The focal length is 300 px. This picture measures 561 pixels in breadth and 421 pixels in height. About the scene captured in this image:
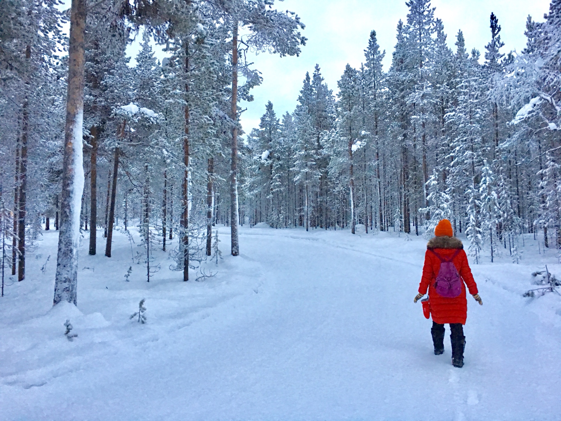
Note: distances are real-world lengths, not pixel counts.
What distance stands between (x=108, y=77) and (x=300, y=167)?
77.6 feet

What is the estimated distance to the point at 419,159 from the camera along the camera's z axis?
3297cm

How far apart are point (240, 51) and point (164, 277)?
40.3 ft

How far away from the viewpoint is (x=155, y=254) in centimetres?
1702

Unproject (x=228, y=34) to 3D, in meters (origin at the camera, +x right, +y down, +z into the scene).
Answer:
(-2.66, -9.05, 15.27)

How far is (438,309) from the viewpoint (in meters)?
4.67

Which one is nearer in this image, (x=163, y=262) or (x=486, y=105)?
(x=163, y=262)

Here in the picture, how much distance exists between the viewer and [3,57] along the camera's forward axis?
9273mm

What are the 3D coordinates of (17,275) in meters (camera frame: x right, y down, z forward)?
(-11.35, 2.81, 12.80)

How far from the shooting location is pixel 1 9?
27.2 ft

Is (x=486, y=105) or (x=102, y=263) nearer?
(x=102, y=263)

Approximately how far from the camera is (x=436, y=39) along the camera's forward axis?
25.9 m

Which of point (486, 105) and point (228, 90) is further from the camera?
point (486, 105)

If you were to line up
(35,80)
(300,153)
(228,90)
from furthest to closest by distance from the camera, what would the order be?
(300,153) > (228,90) > (35,80)

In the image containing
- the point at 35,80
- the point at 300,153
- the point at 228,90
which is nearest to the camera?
the point at 35,80

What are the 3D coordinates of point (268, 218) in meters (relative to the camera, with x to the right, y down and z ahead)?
(-1.99, 1.30, 49.88)

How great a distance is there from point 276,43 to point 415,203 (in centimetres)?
2934

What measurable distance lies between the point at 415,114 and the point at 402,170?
20.8 feet

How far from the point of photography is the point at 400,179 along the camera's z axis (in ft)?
109

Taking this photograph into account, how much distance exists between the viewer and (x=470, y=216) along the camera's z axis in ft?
62.1

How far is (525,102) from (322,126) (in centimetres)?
2745

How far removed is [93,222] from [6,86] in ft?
26.0

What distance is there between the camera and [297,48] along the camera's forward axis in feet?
43.8
